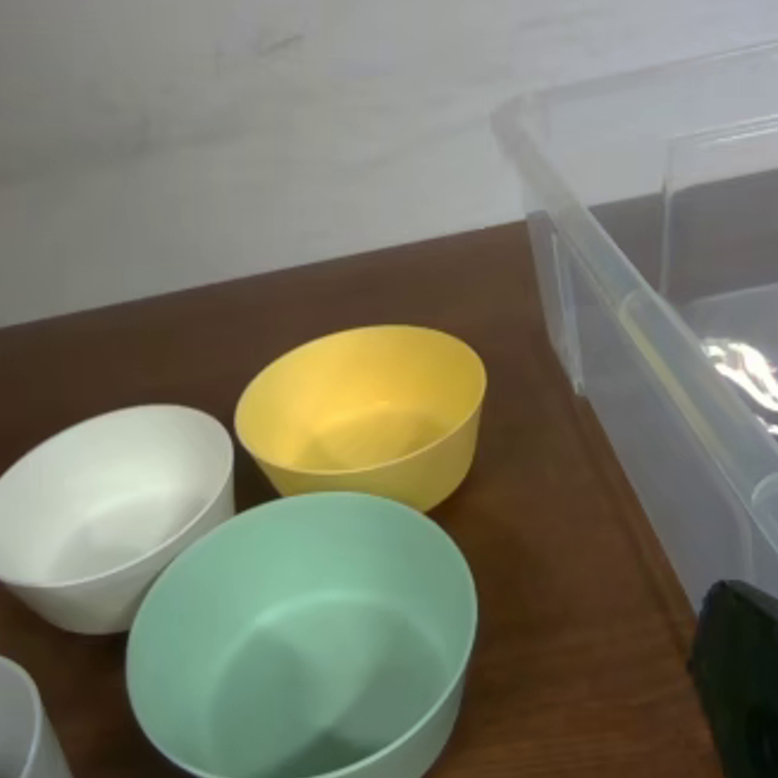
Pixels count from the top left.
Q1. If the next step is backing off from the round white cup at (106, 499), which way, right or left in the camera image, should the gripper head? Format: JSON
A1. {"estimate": "right"}

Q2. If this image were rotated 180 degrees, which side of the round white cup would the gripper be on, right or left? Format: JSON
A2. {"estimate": "left"}

